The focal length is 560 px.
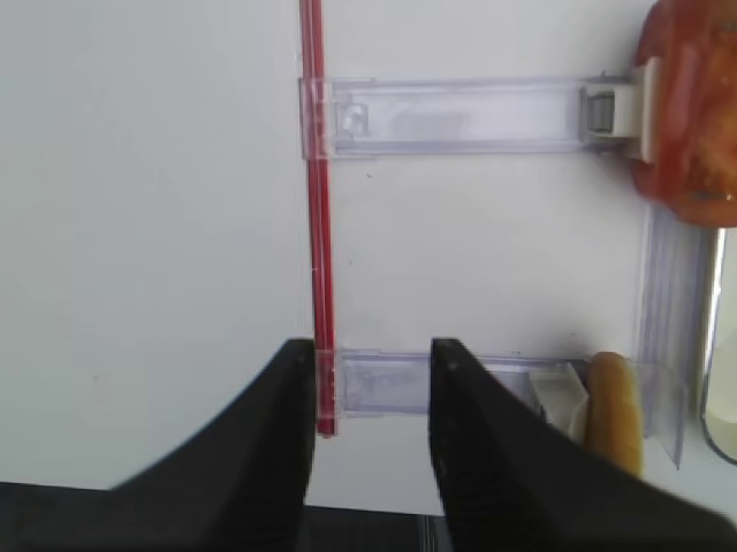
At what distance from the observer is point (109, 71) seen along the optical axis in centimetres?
28.6

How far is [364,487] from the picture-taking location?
1.066ft

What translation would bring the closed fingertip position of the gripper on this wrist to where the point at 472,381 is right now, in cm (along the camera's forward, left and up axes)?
(-2.5, -1.6, 0.6)

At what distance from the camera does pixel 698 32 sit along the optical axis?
0.693 feet

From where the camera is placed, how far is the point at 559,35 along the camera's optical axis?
10.16 inches

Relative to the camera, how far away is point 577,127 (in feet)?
0.873

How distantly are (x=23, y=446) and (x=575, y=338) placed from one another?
1.081 ft

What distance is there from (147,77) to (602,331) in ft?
0.861

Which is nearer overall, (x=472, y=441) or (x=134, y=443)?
(x=472, y=441)

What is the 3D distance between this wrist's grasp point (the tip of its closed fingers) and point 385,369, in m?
0.189

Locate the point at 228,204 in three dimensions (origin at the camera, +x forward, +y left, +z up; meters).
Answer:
(0.295, 0.074, 0.024)

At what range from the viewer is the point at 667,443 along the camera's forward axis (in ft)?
0.974

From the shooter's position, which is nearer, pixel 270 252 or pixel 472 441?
pixel 472 441

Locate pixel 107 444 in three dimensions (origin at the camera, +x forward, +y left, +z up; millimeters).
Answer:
(338, 156, -116)

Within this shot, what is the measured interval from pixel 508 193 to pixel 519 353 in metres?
0.085

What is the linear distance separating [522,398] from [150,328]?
20.7cm

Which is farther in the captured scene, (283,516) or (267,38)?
(267,38)

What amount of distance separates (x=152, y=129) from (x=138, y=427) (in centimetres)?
17.3

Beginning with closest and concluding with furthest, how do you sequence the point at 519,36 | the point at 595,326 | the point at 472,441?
the point at 472,441 → the point at 519,36 → the point at 595,326

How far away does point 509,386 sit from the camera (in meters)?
0.299

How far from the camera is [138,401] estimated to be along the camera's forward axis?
0.329 metres

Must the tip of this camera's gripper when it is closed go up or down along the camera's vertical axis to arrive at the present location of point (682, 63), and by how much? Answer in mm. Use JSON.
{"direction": "up", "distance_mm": 95}

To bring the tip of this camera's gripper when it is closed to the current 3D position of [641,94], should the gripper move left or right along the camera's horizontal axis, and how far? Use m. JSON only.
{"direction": "right", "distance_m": 0.103}

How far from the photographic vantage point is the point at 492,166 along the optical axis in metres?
0.275

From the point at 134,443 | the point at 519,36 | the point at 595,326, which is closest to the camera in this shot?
the point at 519,36

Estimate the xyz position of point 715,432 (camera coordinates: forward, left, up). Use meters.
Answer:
(0.281, -0.171, -0.091)

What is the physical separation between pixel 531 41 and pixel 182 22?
0.546 ft
